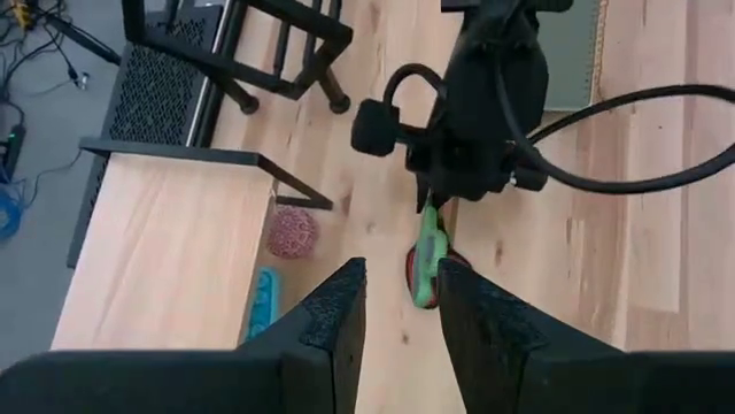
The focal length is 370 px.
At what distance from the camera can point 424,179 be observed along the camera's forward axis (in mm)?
370

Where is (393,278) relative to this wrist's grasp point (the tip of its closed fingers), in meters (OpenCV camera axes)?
(0.017, 0.060, 0.324)

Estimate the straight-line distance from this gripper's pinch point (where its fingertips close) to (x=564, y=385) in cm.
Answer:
6.3

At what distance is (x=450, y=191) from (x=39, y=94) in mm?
2265

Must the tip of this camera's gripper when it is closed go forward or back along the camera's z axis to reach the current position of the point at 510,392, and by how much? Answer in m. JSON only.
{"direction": "back", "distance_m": 0.046}

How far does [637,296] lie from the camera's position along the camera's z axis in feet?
1.218

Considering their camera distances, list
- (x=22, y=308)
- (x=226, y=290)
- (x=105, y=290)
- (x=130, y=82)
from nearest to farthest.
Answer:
(x=226, y=290) → (x=105, y=290) → (x=130, y=82) → (x=22, y=308)

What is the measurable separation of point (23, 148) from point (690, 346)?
2.388m

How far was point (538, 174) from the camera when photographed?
337mm

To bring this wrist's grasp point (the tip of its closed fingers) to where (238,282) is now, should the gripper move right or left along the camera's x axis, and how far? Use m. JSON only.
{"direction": "left", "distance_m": 0.124}

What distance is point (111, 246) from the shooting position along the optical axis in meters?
0.361

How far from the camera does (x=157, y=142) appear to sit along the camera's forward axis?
30.10 inches

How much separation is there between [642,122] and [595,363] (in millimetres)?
469

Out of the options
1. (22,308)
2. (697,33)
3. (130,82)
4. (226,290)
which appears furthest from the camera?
(22,308)

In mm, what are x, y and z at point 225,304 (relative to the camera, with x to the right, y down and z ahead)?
(-124, 80, 318)

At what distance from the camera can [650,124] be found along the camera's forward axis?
40.3 cm

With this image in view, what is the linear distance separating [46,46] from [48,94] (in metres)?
0.285

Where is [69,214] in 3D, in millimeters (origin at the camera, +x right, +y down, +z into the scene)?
(-1274, 17, 1555)

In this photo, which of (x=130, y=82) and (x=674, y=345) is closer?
(x=674, y=345)

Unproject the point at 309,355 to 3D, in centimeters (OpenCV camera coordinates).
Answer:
(-0.9, 2.1, 5.4)

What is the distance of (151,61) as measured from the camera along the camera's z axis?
0.823 metres

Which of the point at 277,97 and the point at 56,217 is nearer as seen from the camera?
the point at 277,97

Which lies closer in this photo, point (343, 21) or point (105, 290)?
point (105, 290)

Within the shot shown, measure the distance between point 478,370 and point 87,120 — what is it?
6.819ft

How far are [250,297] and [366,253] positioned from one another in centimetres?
16.3

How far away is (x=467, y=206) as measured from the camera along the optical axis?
1.416ft

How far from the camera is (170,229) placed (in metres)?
0.348
